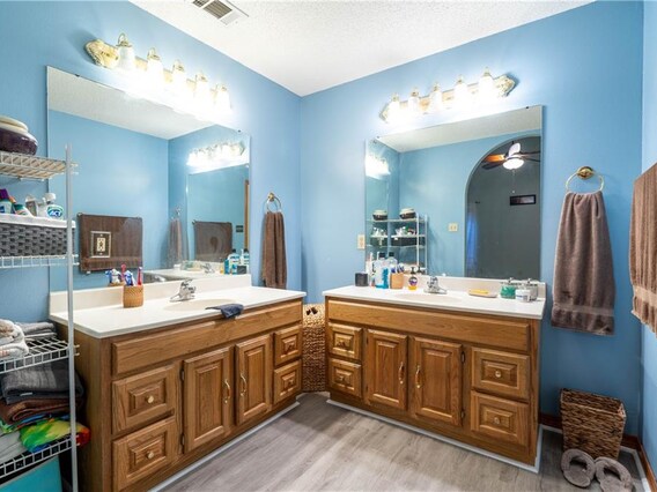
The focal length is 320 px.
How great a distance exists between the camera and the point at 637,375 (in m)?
1.82

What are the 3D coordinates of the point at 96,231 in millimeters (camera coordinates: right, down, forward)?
(-1277, -79, 1796)

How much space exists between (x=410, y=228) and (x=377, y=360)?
1.08 metres

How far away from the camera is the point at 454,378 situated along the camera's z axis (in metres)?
1.84

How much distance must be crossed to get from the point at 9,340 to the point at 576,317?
8.95 ft

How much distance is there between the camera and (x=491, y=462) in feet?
5.71

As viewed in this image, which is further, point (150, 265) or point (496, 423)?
point (150, 265)

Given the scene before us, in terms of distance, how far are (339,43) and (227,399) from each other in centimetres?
245

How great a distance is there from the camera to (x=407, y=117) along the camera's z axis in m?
2.54

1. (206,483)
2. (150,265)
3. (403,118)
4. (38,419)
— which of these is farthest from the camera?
(403,118)

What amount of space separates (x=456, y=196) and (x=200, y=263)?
1.93 meters

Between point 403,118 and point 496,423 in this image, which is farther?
point 403,118

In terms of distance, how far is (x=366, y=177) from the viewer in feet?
9.16

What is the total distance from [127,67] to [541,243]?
2722 mm

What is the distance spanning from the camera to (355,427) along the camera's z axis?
2.09m

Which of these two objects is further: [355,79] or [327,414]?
[355,79]

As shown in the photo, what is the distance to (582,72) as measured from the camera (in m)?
1.93

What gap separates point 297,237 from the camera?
10.3 ft

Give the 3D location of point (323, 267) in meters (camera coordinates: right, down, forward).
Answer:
(-0.05, 0.20, 3.06)

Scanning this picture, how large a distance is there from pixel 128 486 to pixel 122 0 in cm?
253

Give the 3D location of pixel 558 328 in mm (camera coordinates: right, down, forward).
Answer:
(1452, 523, 2020)

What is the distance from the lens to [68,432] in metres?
1.32

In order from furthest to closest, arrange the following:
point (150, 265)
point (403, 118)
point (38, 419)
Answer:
point (403, 118) → point (150, 265) → point (38, 419)
